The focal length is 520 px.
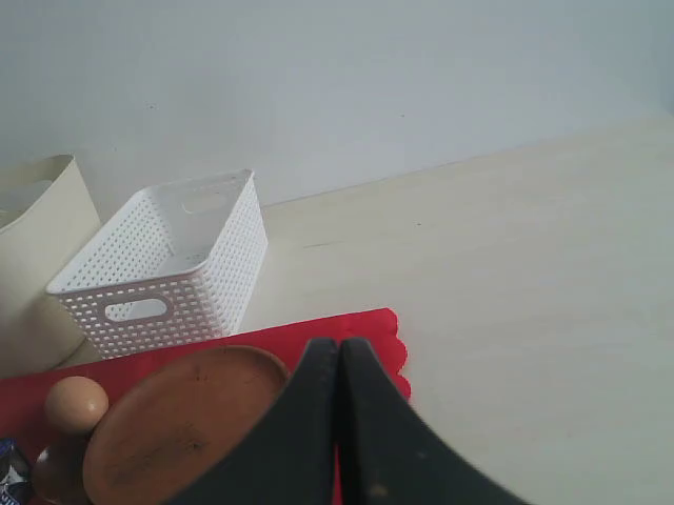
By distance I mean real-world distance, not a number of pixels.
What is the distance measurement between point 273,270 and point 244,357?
146mm

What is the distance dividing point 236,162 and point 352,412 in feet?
2.04

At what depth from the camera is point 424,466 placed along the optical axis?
0.07m

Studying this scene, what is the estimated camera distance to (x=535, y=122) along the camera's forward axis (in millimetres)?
675

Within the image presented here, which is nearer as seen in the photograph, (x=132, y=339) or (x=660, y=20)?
(x=132, y=339)

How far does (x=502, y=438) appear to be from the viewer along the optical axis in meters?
0.32

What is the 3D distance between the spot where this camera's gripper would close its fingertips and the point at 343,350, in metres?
0.01

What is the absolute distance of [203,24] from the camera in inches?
23.51

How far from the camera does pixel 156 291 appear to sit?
0.42 m

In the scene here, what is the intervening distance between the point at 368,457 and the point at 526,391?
0.31m

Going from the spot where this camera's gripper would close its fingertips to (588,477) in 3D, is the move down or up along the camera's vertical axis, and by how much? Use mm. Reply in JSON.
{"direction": "down", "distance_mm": 102}

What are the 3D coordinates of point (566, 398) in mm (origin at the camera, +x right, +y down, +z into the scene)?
(150, 108, 339)

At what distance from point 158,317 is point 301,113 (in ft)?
1.07

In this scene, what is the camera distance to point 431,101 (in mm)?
653

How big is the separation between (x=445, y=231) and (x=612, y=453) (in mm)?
282

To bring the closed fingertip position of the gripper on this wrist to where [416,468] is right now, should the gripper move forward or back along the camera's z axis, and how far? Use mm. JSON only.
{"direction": "back", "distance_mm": 51}

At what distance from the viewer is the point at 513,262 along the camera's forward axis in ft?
1.56

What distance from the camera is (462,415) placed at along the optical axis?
0.34 meters

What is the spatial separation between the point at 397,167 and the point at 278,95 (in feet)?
0.60

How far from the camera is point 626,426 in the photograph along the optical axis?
0.31 m

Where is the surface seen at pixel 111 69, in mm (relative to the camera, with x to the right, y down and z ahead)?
(-264, -192, 619)

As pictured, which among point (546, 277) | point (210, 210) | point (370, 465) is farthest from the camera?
point (210, 210)

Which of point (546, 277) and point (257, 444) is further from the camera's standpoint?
point (546, 277)

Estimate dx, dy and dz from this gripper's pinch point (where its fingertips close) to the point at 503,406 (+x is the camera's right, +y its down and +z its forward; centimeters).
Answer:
(10.9, 8.1, 22.2)

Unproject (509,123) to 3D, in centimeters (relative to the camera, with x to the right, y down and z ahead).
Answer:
(22.5, -14.0, 67.3)

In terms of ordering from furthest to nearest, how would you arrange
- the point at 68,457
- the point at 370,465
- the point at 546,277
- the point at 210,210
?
the point at 210,210 → the point at 546,277 → the point at 68,457 → the point at 370,465

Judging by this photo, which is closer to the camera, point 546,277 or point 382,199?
point 546,277
